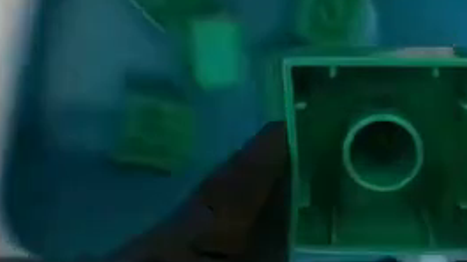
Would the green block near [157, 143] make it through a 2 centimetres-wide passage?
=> No
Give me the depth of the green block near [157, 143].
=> 30.2 centimetres
